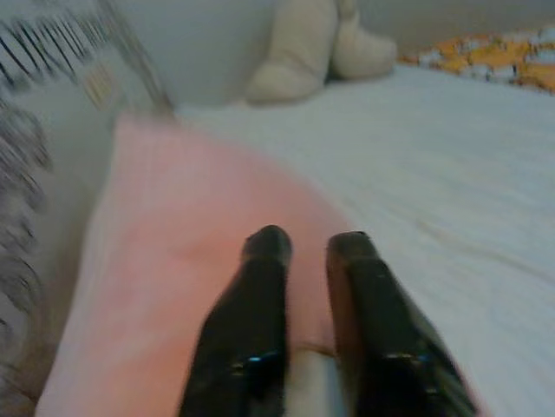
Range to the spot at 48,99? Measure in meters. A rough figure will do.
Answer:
about 0.40 m
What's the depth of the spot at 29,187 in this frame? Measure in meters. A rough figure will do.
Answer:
about 0.29 m
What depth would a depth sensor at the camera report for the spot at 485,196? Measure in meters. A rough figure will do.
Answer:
about 0.50 m
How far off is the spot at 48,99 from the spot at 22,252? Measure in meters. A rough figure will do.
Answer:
about 0.23 m
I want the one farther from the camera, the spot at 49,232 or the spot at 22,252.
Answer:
the spot at 49,232
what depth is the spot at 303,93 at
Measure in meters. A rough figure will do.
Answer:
about 1.03 m
